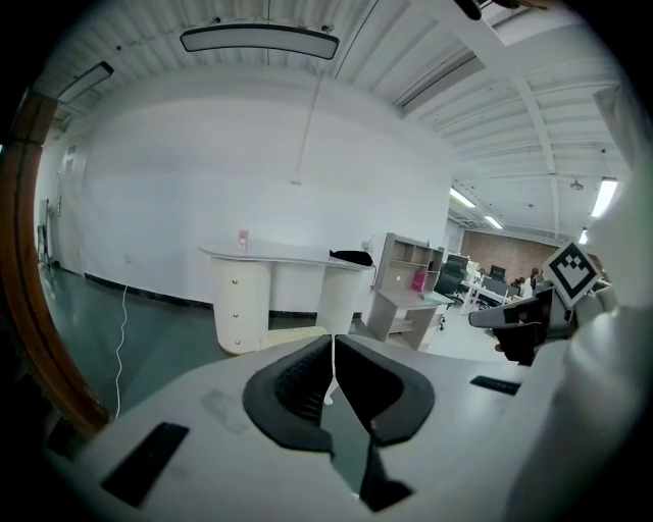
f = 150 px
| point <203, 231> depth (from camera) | 107.7 centimetres |
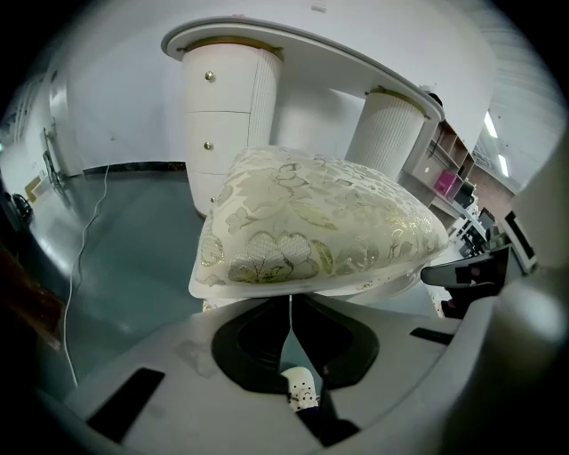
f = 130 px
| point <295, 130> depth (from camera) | 75.6 centimetres |
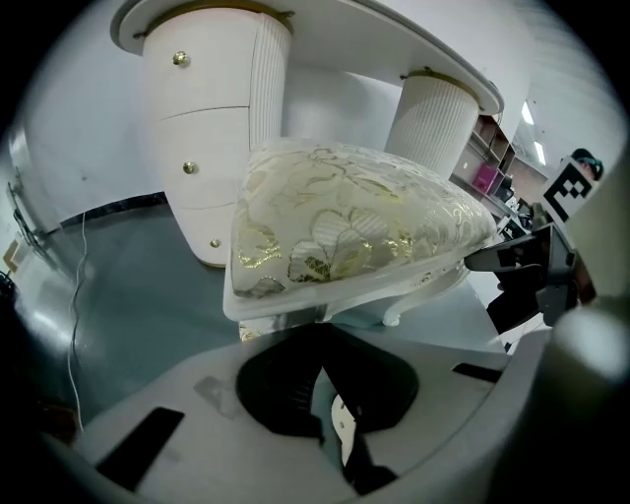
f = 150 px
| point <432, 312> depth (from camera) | 43.6 centimetres |
